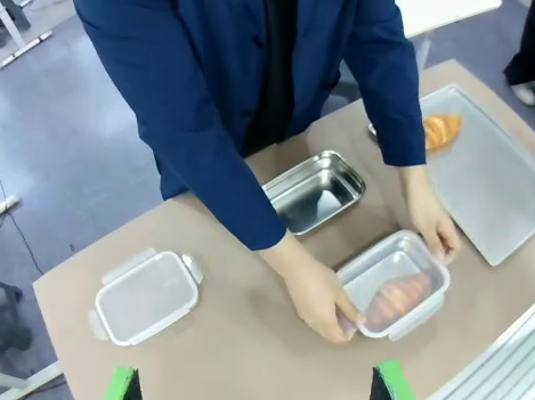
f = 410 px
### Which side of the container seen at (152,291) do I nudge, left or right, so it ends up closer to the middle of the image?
left

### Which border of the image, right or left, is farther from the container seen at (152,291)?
right

